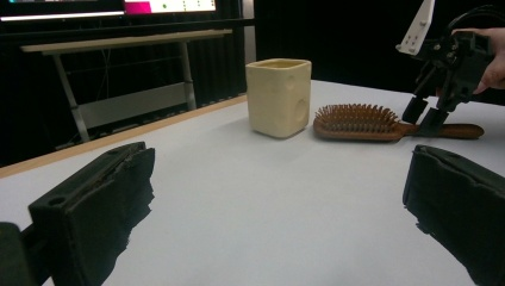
Input: Hauling the hairbrush over to the cup, which side of the hairbrush is the leading side, right or left?
Output: left
Input: If we keep only the pixel columns to the left of the cup's center, is the hairbrush's center kept?
Output: no
